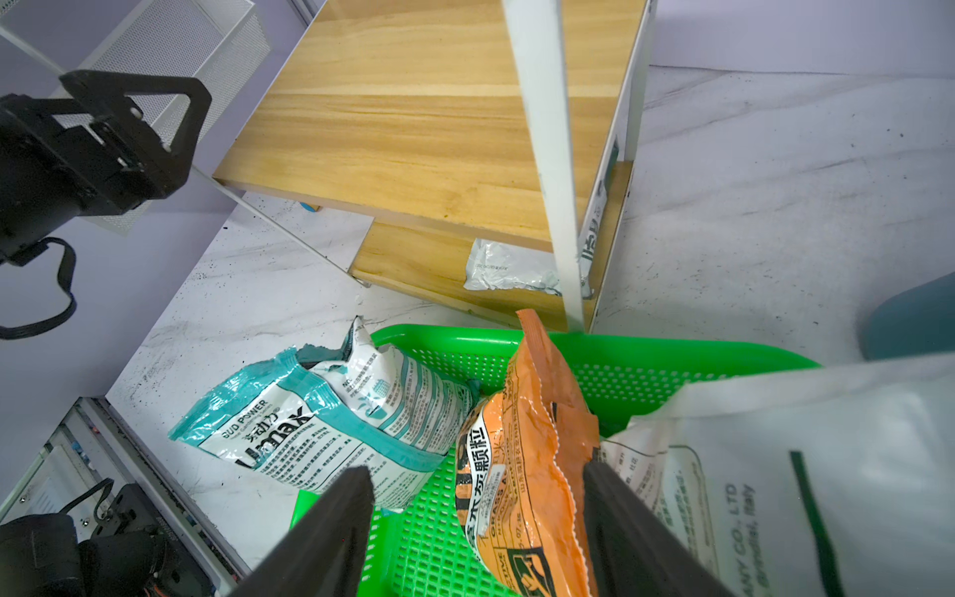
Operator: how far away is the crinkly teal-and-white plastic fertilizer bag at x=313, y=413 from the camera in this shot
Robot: ~20.1 cm
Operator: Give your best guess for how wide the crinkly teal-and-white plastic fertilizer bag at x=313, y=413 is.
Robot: ~16.0 cm
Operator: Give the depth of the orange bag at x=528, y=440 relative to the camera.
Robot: ~18.0 cm
